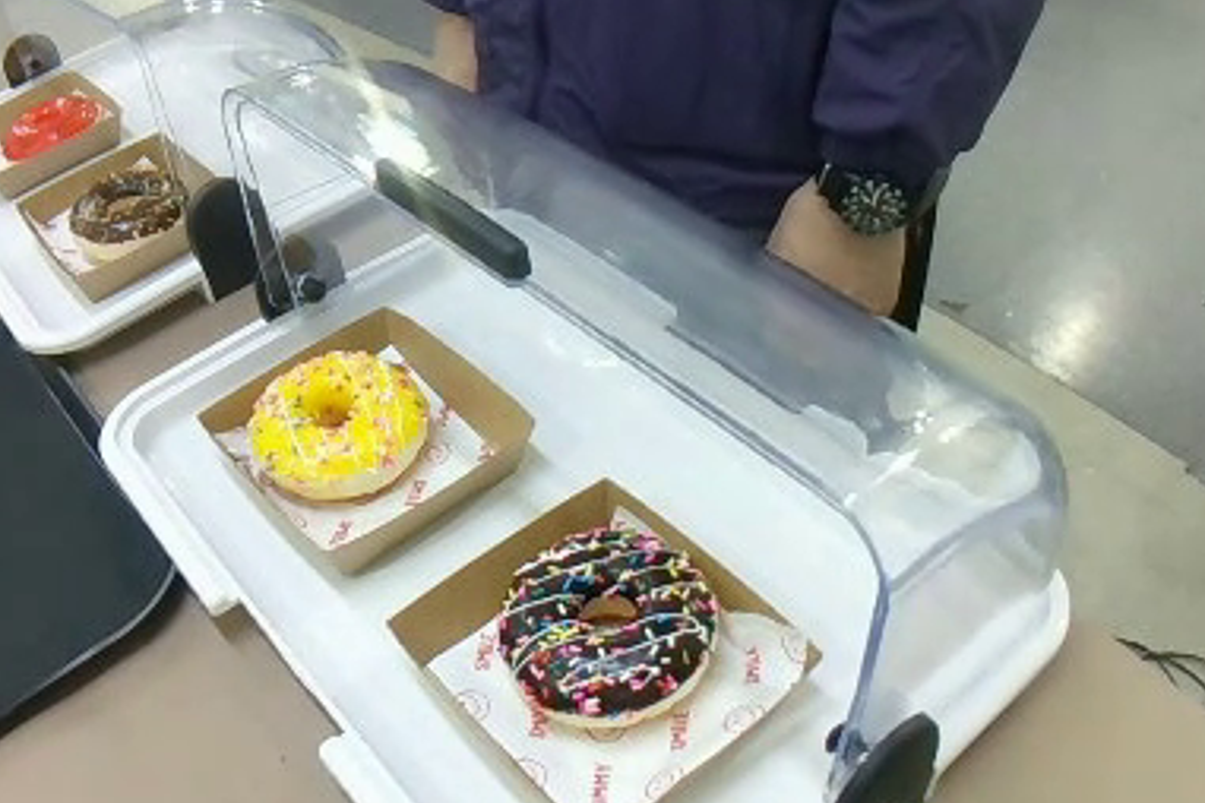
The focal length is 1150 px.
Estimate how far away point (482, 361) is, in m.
0.62
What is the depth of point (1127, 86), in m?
2.11
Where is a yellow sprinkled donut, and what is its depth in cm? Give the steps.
Location: (339, 422)
Edges: (251, 426), (428, 426)
Apparent size = 428 - 251 = 177 px
Real size: about 9.1 cm
Distance from the camera = focal length * real size / apparent size = 1150 * 9.1 / 177 = 59.1 cm
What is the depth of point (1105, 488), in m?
1.44
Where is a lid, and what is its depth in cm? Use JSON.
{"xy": [944, 475], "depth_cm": 33.4}
